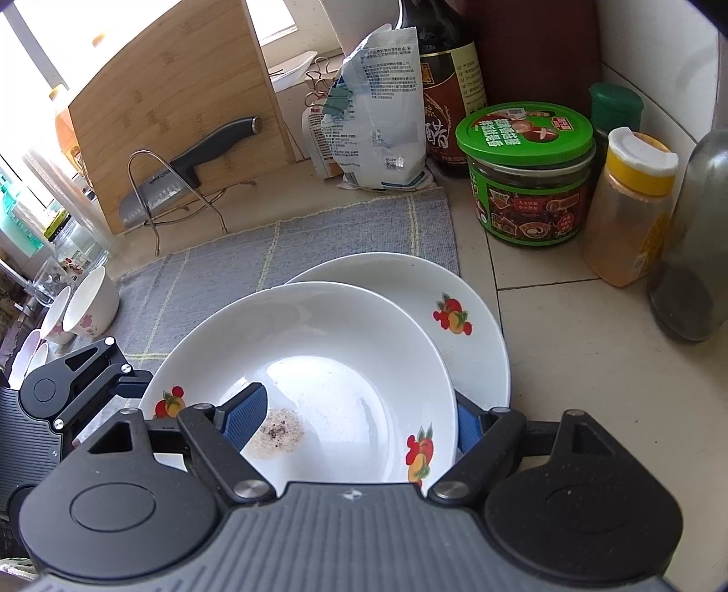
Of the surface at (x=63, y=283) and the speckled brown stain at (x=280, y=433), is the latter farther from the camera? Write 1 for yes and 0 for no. 0
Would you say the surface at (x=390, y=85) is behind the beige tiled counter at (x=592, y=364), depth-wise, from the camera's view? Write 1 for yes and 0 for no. 1
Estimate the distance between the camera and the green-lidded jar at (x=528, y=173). 0.174 m
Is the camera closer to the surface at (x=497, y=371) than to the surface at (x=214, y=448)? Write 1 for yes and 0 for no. 0
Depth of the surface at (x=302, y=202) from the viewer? 0.369 m
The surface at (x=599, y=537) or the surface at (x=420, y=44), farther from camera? the surface at (x=420, y=44)
